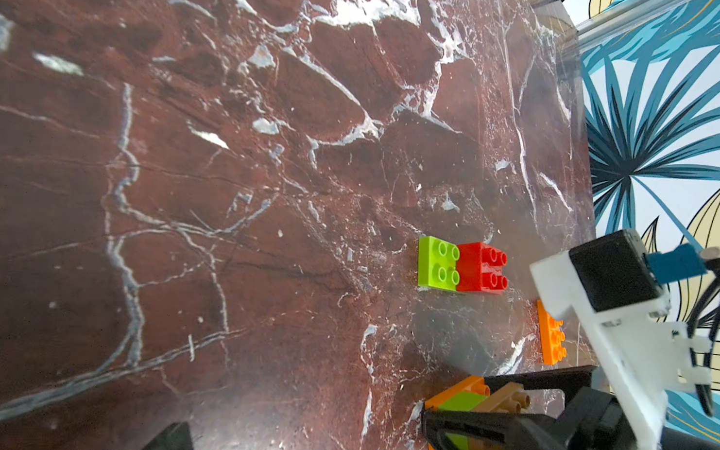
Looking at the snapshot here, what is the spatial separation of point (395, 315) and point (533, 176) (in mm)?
288

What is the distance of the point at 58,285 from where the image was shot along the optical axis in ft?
0.317

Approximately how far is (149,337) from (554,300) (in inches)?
7.27

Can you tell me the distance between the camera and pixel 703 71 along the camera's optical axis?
0.560 m

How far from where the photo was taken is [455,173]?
274 mm

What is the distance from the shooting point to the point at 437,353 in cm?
22.5

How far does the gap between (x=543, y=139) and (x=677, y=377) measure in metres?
0.352

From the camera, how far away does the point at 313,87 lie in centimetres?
18.1

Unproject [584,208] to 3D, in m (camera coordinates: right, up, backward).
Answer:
(0.362, 0.023, -0.545)

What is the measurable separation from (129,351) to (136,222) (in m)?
0.042

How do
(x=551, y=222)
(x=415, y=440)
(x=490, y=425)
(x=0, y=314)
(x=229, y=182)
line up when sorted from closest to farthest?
(x=0, y=314), (x=229, y=182), (x=490, y=425), (x=415, y=440), (x=551, y=222)

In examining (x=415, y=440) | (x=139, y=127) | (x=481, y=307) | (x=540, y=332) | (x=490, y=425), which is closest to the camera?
(x=139, y=127)

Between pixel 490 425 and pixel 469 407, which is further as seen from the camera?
pixel 469 407

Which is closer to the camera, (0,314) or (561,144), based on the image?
(0,314)

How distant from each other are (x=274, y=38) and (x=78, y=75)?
88 millimetres

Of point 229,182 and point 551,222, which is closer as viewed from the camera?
point 229,182

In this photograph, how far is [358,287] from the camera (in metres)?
0.182

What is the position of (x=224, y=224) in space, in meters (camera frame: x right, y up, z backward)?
(-0.057, 0.000, -0.136)

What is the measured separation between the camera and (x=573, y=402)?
0.165 m

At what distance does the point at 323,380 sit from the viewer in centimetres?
15.6

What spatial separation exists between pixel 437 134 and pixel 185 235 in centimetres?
19.9

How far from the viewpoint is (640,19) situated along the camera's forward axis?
2.060ft

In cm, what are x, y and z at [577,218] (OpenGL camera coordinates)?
(33.0, 0.7, -50.9)
